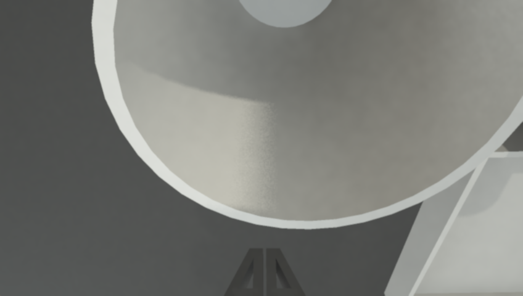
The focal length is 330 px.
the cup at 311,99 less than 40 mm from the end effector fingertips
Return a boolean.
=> False
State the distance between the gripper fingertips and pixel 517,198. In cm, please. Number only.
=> 20
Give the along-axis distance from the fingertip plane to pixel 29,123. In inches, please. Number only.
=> 3
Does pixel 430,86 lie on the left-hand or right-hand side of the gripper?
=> right
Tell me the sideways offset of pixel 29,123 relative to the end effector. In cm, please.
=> left by 13
